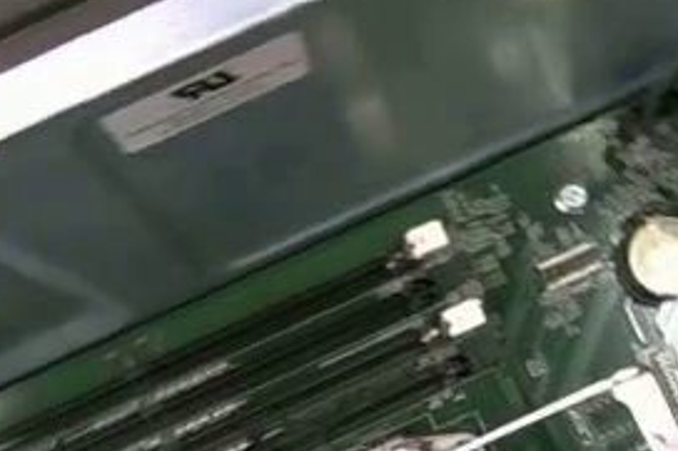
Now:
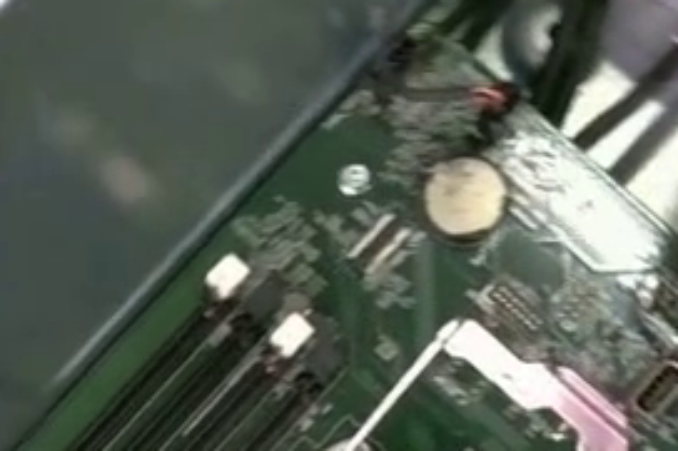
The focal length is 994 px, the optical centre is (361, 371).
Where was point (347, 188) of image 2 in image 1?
[561, 204]
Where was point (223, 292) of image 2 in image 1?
[415, 253]
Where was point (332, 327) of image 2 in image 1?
[495, 324]
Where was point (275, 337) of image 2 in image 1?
[447, 313]
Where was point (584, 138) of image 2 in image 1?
out of view
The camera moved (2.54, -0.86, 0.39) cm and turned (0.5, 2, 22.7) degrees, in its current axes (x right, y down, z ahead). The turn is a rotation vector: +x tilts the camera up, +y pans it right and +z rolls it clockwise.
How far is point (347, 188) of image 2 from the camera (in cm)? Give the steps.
Match in image 1: (561, 204)
Lens distortion: small
Without the rotation = (561, 204) rotated by (-0.5, -2, -22.7) degrees = (448, 157)
Disparity in x = 448 - 347 = 101 px
Pixels from centre = 448 - 361 = 87 px
Depth = (focal length * move right - pixels from centre * move ahead) / disparity = (994 * 2.54 - 87 * 0.39) / 101 = (2524.76 - 33.93) / 101 = 2490.83 / 101 = 24.7 cm
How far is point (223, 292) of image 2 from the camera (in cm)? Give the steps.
Match in image 1: (415, 253)
Lens distortion: small
Without the rotation = (415, 253) rotated by (-0.5, -2, -22.7) degrees = (333, 257)
Disparity in x = 333 - 223 = 110 px
Pixels from centre = 333 - 361 = -28 px
Depth = (focal length * move right - pixels from centre * move ahead) / disparity = (994 * 2.54 - (-28) * 0.39) / 110 = (2524.76 - (-10.92)) / 110 = 2535.68 / 110 = 23.1 cm
